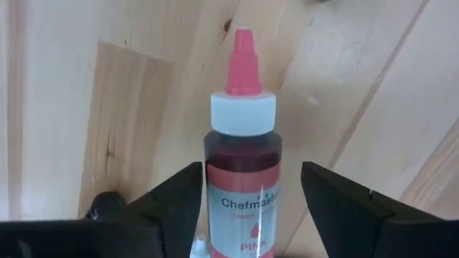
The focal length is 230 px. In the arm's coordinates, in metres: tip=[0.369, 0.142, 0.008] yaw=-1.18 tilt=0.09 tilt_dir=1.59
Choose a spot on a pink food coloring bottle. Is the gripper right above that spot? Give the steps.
Pink food coloring bottle: pixel (242, 164)
Going straight down, the gripper lands at: (252, 169)
Offset right in the picture ≈ -0.005 m
Offset up in the picture ≈ 0.012 m
Picture right, in the arm's axes = (cos(yaw), sin(yaw)) = (cos(-1.18), sin(-1.18)) = (0.381, -0.925)
Picture up, in the arm's axes = (-sin(yaw), cos(yaw)) = (0.925, 0.381)
Move = offset right × picture right + offset up × picture up = -0.005 × (0.381, -0.925) + 0.012 × (0.925, 0.381) = (0.009, 0.009) m
Goal = tip + move = (0.369, 0.142) + (0.009, 0.009) = (0.378, 0.151) m
Length of the move = √(0.009² + 0.009²) = 0.013 m
Lined up (within 0.02 m)? 0.013 < 0.02, so yes
